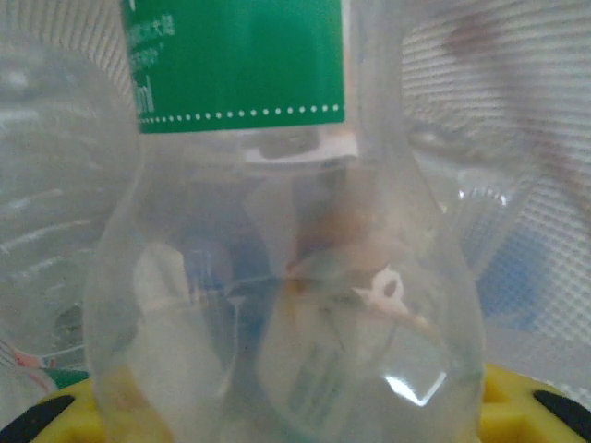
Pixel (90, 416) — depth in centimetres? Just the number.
5.8

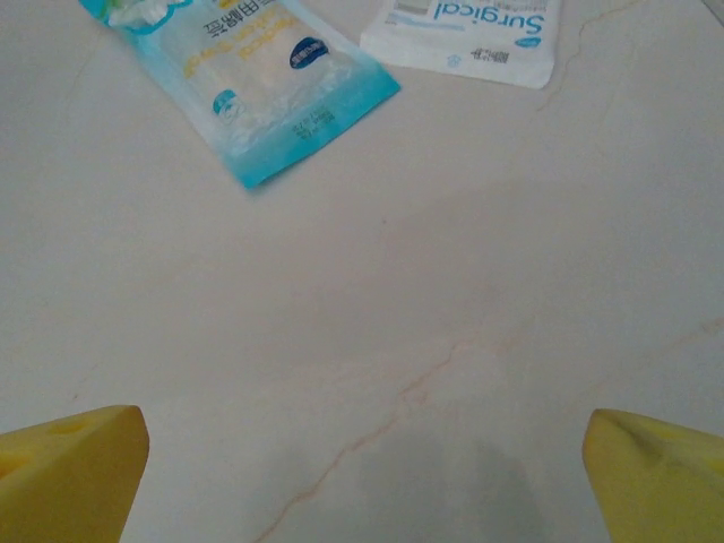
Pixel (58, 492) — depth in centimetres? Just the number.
6.9

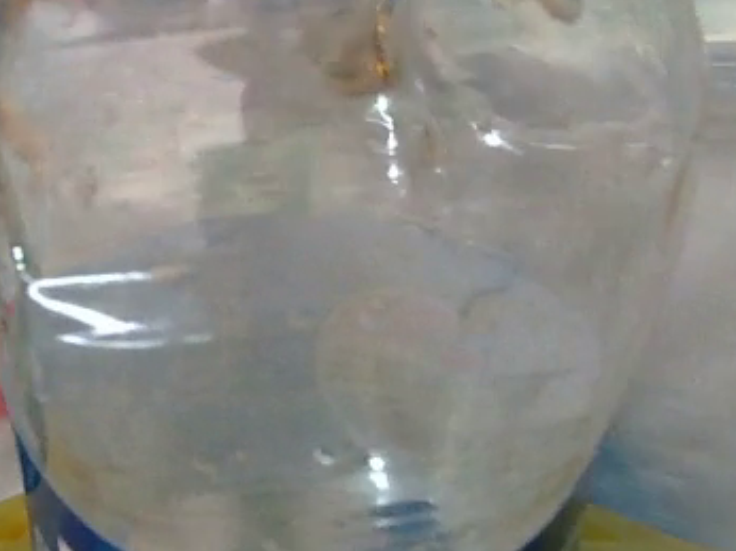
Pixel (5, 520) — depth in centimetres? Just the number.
8.0

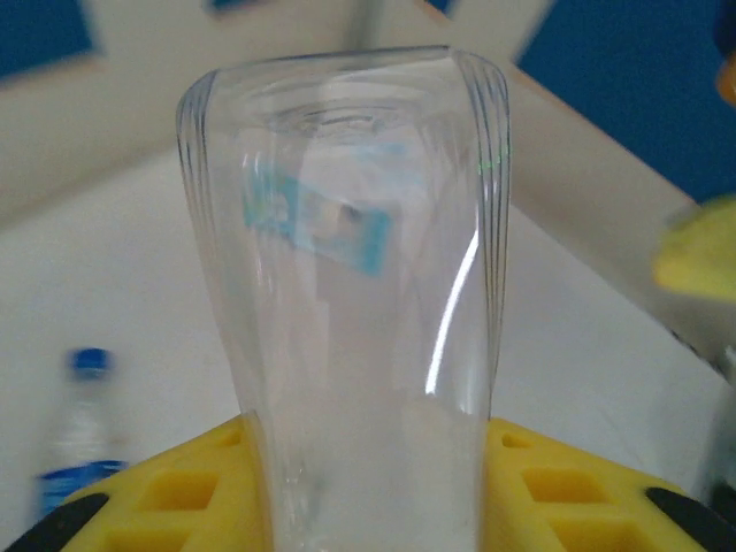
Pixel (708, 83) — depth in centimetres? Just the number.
47.7

